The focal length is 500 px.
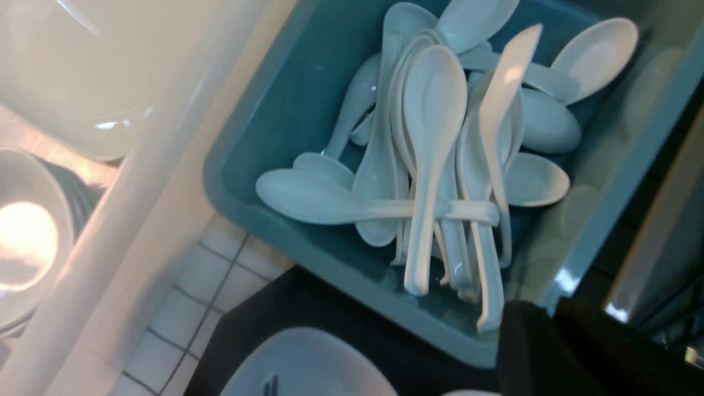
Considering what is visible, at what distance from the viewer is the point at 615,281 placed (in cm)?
26.3

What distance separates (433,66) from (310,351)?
20.5 centimetres

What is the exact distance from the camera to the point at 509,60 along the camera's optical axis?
0.281 m

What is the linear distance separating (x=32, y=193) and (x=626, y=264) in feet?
1.236

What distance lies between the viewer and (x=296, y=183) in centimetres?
33.2

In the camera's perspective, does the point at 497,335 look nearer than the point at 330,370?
Yes

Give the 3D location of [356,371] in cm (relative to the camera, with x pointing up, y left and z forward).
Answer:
(-11.2, 0.4, 33.9)

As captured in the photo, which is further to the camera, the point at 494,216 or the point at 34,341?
the point at 494,216

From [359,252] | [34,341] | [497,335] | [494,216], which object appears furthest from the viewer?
[359,252]

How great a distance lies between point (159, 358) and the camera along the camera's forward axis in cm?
38.6

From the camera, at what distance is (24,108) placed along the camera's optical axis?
39.3 centimetres

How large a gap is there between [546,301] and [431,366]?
114 mm

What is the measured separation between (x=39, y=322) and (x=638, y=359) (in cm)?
26.8

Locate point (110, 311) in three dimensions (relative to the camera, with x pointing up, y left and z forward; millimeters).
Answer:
(-67, 161, 322)

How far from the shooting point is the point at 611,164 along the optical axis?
0.923 feet

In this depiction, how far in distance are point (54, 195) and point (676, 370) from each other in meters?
0.368

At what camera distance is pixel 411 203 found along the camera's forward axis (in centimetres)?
31.3

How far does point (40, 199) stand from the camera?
0.344m

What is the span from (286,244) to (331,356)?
9.8 centimetres

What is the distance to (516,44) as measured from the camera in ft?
0.909

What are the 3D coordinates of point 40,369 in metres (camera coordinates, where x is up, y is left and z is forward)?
(-0.082, 0.162, 0.252)

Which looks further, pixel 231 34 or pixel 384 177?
pixel 384 177

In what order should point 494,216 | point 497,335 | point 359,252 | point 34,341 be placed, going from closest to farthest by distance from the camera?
point 497,335 < point 34,341 < point 494,216 < point 359,252
